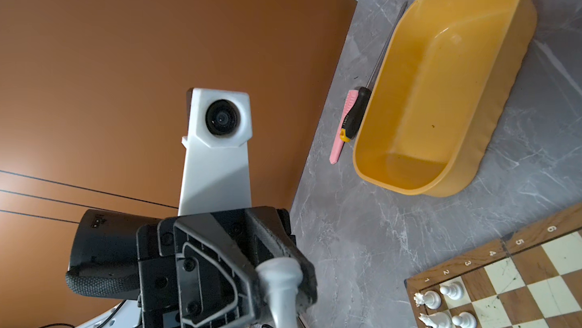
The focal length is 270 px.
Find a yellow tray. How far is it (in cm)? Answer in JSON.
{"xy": [462, 36], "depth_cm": 36.5}
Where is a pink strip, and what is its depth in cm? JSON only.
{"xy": [352, 95], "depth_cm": 53.5}
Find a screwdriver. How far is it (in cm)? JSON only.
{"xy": [352, 120], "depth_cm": 50.6}
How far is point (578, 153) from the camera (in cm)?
24.1
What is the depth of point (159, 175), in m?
0.622
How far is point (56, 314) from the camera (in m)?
0.615
